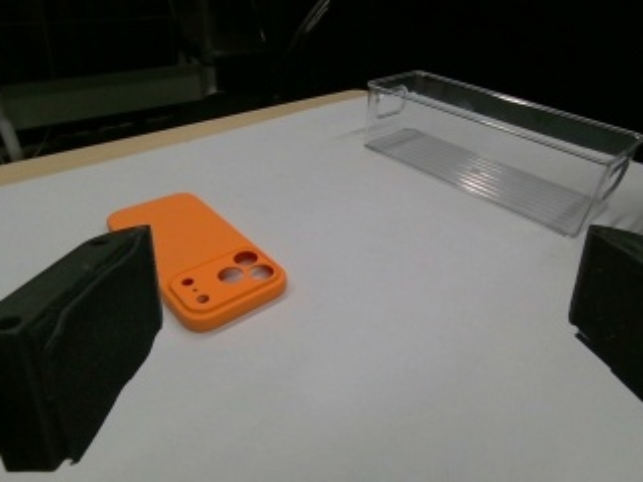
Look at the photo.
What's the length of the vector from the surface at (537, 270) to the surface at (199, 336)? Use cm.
~25.4 cm
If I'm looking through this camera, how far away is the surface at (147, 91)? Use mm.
~1685 mm
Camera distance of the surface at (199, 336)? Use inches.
~10.4 in
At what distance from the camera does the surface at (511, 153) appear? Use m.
~0.385 m
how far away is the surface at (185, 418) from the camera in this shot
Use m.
~0.218 m
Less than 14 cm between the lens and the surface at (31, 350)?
yes
